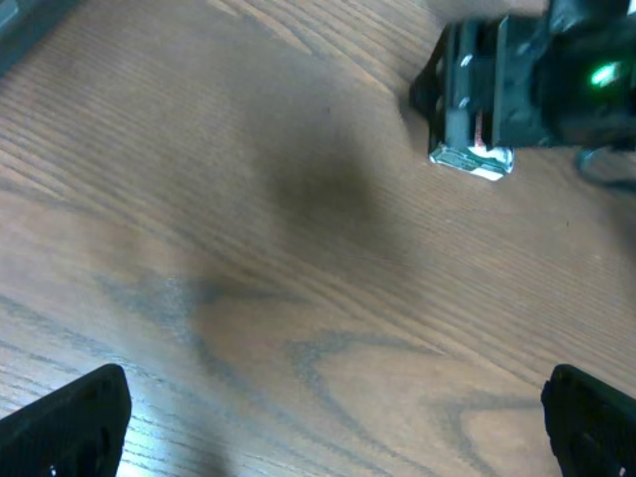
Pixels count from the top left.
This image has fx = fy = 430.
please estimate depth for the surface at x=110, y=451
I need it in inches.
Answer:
3.6
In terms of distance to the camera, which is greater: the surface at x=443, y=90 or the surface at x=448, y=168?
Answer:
surface at x=448, y=168
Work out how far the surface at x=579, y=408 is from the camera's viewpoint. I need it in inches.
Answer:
3.1
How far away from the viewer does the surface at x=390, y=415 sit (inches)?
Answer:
11.1
